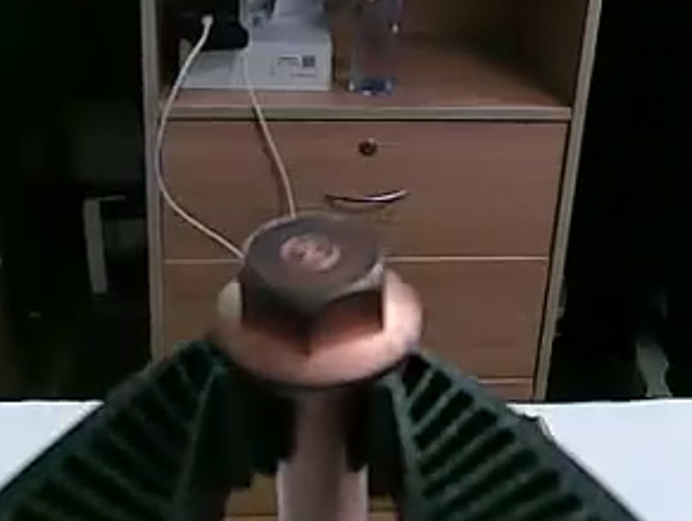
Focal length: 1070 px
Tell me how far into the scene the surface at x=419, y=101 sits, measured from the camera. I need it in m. About 1.397 m.
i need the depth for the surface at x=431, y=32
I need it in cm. Around 168.6 cm.
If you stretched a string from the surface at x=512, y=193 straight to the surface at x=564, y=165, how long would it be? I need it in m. Estimated: 0.078 m.
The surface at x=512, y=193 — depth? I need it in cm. 141.8 cm.
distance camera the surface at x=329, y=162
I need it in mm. Depth: 1392 mm.
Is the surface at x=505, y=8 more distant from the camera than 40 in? Yes.
